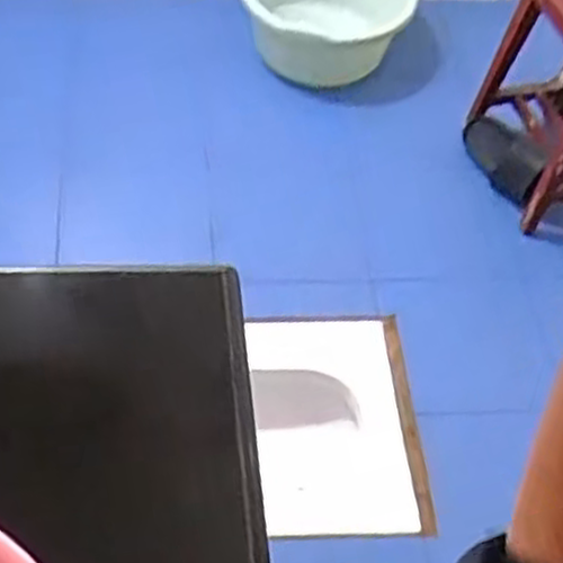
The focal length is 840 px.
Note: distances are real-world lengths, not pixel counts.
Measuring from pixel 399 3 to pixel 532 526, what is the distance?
5.755ft

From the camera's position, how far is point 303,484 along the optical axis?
151.1 centimetres

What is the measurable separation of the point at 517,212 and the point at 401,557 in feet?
2.44

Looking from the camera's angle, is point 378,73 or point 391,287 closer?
point 391,287

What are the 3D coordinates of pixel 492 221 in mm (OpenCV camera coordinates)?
(402, -106, 1691)

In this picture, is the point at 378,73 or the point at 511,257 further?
the point at 378,73

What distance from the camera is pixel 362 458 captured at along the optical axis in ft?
5.03

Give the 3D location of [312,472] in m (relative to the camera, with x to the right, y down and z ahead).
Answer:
(0.058, 0.352, 1.516)

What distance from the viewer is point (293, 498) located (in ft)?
4.94

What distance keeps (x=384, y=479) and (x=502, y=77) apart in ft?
2.63

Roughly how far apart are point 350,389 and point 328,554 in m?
0.35

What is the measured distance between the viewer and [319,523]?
152.0 centimetres

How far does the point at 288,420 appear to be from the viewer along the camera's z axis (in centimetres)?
149.2

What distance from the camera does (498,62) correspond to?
1716 mm

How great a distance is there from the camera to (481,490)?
4.332 ft

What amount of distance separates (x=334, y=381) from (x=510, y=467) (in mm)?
330

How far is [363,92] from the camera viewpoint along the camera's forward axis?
1.91 meters

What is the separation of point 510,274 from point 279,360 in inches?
19.09

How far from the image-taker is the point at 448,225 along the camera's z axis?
5.589 ft

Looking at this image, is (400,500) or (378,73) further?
(378,73)

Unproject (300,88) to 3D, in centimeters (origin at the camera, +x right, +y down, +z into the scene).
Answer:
(3.5, -40.4, 190.5)
